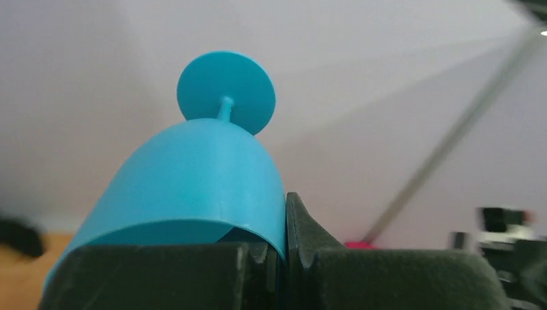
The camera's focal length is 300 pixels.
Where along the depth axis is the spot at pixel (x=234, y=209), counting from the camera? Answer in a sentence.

The spot at pixel (x=234, y=209) is at a depth of 8.6 centimeters.

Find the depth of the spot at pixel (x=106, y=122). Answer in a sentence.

Seen from the camera, the spot at pixel (x=106, y=122) lies at a depth of 64.1 centimeters.

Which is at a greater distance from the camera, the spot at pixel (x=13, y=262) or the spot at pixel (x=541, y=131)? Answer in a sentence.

Of the spot at pixel (x=13, y=262) and the spot at pixel (x=541, y=131), the one sitting further away is the spot at pixel (x=541, y=131).

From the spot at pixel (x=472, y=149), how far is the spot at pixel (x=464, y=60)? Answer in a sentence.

The straight-line distance between the spot at pixel (x=472, y=149) and the spot at pixel (x=464, y=60) is 27.2 centimeters.

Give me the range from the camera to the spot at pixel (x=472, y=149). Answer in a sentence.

Along the camera's viewing axis, the spot at pixel (x=472, y=149) is 88.4 centimeters out.

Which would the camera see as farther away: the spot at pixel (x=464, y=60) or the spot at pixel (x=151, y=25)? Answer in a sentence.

Of the spot at pixel (x=464, y=60) and the spot at pixel (x=151, y=25), the more remote from the camera is the spot at pixel (x=464, y=60).

